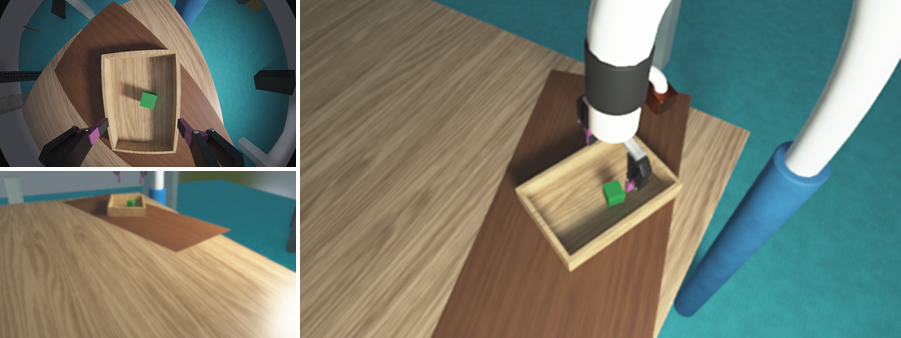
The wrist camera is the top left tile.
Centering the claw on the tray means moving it 41 mm to the left and 9 mm up.
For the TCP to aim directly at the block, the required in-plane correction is 6 mm to the right and 11 mm up.
